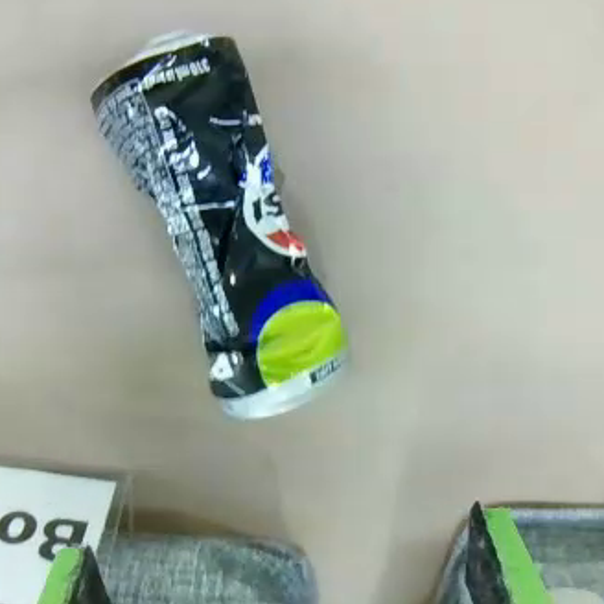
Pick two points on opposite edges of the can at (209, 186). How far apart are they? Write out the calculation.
True size ≈ 13.1 cm
Opposite edges: (149, 43), (301, 403)
Size in the image = √((301 - 149)² + (403 - 43)²) = 391 px
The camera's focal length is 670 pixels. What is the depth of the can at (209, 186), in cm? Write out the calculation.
Distance = focal length × true size / size in the image = 670 × 13.1 / 391 = 22.4 cm
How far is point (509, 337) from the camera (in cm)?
28.0
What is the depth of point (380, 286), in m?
0.274
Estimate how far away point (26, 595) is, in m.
0.236
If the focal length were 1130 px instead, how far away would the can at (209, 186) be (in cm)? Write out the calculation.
Distance = focal length × true size / size in the image = 1130 × 13.1 / 391 = 37.9 cm
